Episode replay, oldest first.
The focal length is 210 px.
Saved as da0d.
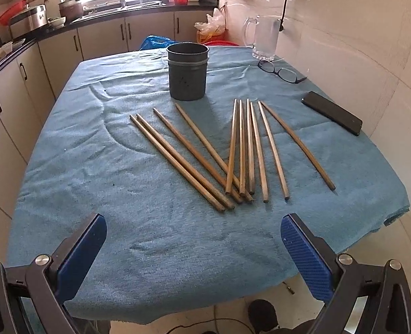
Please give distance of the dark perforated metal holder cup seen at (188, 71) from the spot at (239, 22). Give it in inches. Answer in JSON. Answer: {"estimate_in": 40.1}
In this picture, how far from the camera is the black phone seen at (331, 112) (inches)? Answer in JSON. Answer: {"estimate_in": 16.1}
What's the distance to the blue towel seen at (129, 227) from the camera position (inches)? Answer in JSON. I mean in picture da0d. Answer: {"estimate_in": 8.6}
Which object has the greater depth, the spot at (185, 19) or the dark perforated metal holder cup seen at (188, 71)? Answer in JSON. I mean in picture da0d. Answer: {"estimate": "spot at (185, 19)"}
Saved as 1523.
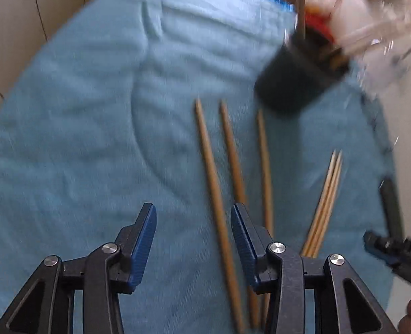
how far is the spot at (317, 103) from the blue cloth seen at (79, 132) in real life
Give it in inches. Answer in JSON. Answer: {"estimate_in": 12.6}
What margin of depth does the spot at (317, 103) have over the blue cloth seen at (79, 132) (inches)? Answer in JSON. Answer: {"estimate_in": 4.6}
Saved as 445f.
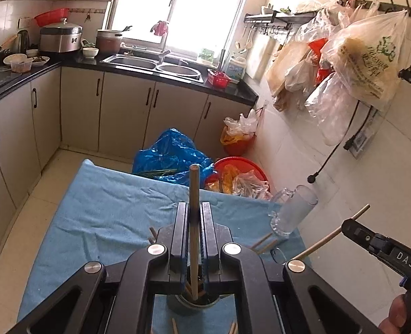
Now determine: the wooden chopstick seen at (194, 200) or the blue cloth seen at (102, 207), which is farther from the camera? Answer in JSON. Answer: {"estimate": "blue cloth"}
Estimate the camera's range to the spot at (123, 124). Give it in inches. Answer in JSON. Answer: {"estimate_in": 55.2}
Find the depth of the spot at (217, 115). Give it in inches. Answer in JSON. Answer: {"estimate_in": 56.6}
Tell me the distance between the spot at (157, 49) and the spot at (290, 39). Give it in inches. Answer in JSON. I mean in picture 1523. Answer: {"estimate_in": 6.0}
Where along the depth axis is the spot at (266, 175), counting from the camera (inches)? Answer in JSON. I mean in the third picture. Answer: {"estimate_in": 43.9}
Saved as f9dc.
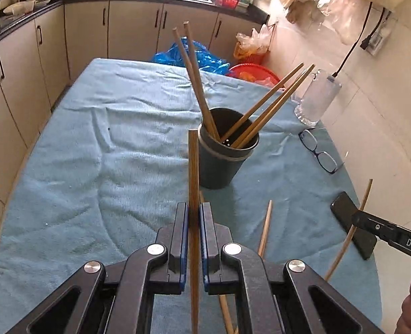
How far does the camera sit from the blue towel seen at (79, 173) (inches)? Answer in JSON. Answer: {"estimate_in": 10.7}
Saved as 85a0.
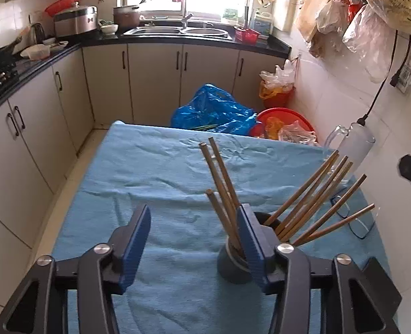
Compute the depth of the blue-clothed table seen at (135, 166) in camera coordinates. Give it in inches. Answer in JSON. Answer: {"estimate_in": 16.6}
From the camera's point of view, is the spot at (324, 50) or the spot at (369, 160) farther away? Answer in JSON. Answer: {"estimate": "spot at (324, 50)"}
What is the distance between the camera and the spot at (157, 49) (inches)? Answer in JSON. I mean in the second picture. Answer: {"estimate_in": 8.4}
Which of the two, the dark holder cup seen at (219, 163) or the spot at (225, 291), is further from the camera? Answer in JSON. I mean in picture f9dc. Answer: {"estimate": "dark holder cup seen at (219, 163)"}
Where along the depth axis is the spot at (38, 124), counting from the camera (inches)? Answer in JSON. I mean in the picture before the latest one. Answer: {"estimate_in": 39.4}
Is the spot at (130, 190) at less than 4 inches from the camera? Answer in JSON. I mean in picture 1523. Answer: {"estimate": false}
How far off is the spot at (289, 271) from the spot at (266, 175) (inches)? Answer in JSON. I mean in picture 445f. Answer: {"estimate_in": 43.0}
